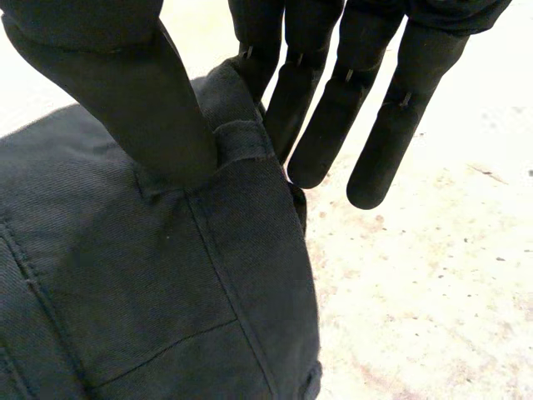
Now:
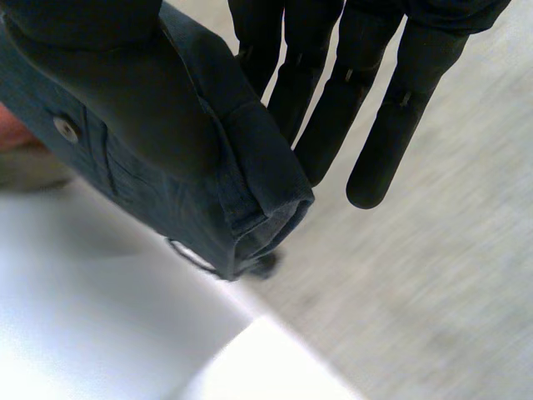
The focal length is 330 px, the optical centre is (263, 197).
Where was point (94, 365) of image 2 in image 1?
out of view
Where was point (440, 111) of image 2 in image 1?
[381, 204]
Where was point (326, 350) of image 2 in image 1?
out of view
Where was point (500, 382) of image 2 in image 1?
out of view
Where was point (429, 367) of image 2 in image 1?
out of view
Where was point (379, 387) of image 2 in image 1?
out of view
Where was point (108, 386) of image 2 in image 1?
out of view
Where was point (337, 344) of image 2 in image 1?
out of view
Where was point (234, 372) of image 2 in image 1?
out of view
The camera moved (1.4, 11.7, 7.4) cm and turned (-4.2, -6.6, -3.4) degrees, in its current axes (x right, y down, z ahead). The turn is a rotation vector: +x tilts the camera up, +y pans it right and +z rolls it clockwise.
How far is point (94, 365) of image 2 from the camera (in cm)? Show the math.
Match in image 1: out of view, so can't triangulate
Depth ≈ 28.5 cm
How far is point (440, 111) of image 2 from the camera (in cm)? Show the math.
Match in image 1: (381, 204)
Lens distortion: small
With the camera's turn undone = (381, 204) rotated by (4.2, 6.6, 3.4) degrees = (426, 188)
Shift in y = 188 − 111 = 77 px
Pixels from centre = 188 − 197 = -9 px
Depth = (focal length × move down − pixels from centre × move ahead) ÷ shift = (330 × 11.7 − (-9) × 7.4) ÷ 77 = (3861 − (-66.6)) ÷ 77 = 3927.6 ÷ 77 = 51.0 cm
